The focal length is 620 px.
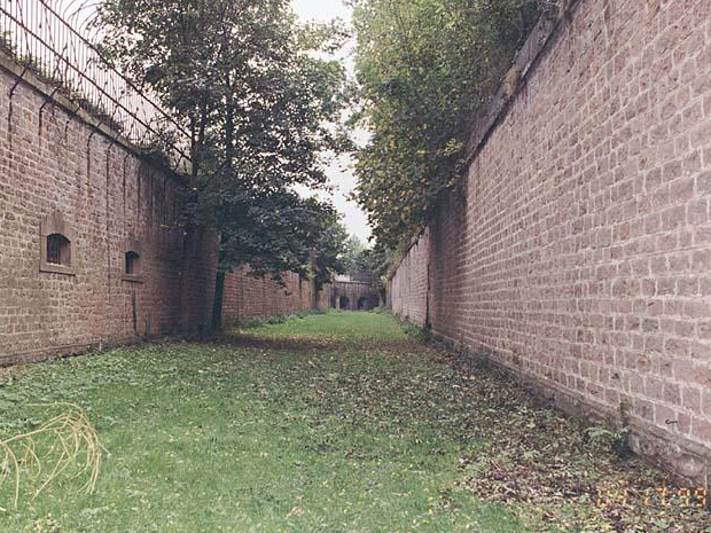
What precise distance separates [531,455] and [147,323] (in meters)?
11.8

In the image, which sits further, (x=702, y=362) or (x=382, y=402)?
(x=382, y=402)

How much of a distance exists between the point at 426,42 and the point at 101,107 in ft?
22.0

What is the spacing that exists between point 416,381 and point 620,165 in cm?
514

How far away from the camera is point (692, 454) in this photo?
399 cm

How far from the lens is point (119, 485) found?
4.17 m

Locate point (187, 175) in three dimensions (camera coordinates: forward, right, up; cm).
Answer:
(1699, -463, 250)

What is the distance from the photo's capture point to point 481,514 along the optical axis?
12.5 ft

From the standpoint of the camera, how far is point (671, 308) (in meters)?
4.34

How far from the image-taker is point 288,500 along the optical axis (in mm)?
4044

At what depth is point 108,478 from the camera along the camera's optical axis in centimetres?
427

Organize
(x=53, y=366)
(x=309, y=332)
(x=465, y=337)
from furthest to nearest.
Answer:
(x=309, y=332) → (x=465, y=337) → (x=53, y=366)

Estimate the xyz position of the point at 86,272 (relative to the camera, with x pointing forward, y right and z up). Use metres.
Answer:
(11.85, -5.16, -0.11)

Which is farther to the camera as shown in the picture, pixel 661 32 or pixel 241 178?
pixel 241 178

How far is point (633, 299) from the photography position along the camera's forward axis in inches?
195

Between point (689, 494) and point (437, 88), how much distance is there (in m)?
10.1

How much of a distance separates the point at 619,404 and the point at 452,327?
31.1ft

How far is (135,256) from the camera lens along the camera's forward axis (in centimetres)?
1444

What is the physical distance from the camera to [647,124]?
15.6ft

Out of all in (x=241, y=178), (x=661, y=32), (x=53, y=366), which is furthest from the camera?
(x=241, y=178)

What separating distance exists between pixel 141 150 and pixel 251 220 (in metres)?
3.00

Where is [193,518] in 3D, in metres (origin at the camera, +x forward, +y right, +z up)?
(3.66, -0.96, -1.49)

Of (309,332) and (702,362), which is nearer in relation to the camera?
(702,362)
